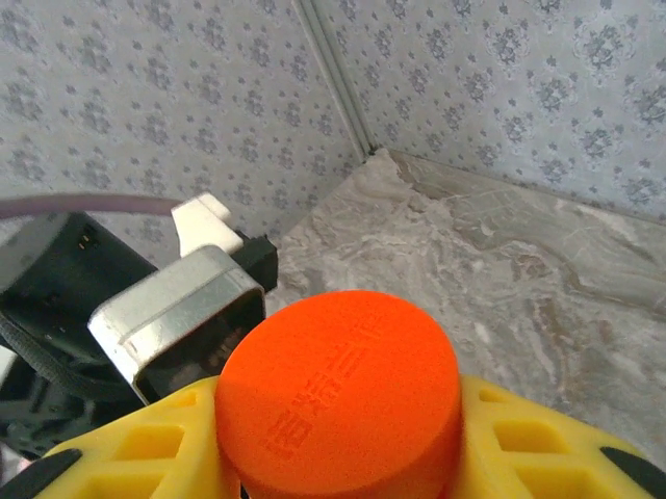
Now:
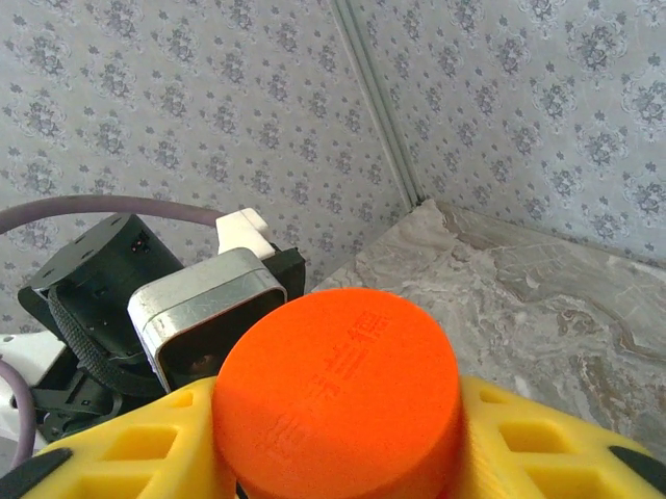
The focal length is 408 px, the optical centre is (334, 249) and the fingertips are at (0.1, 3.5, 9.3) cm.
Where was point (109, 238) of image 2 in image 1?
[51, 238]
